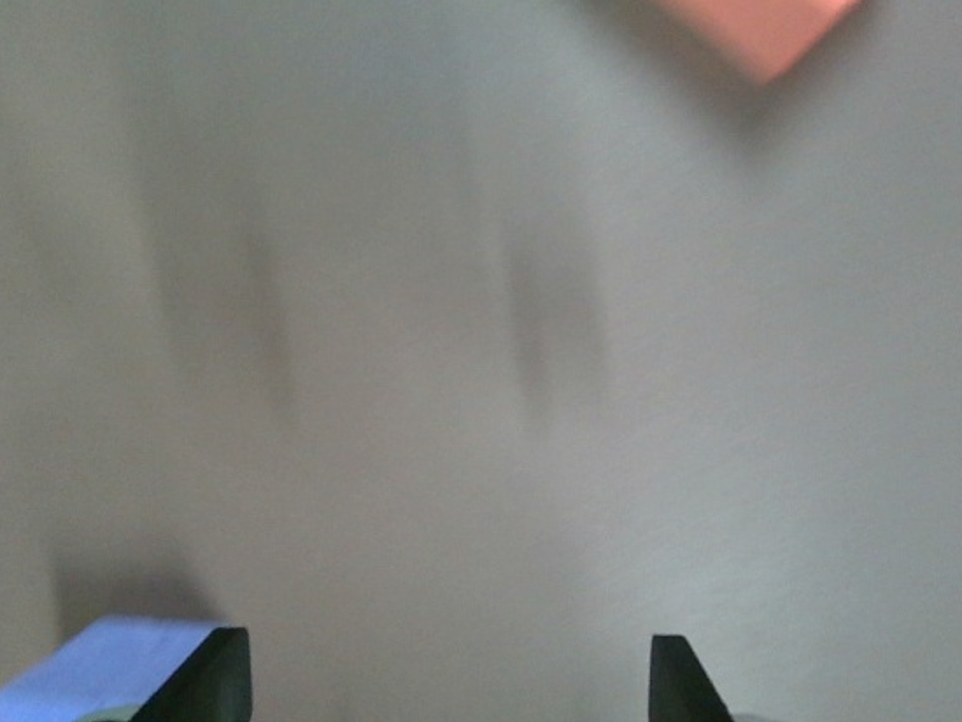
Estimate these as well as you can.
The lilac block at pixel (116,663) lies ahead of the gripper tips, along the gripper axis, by 8 centimetres.
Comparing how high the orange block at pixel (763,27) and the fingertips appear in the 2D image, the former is higher.
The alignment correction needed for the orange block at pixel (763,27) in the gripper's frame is 10 centimetres right and 18 centimetres up.
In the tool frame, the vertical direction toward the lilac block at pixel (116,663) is down.
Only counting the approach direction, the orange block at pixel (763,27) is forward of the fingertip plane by 7 centimetres.
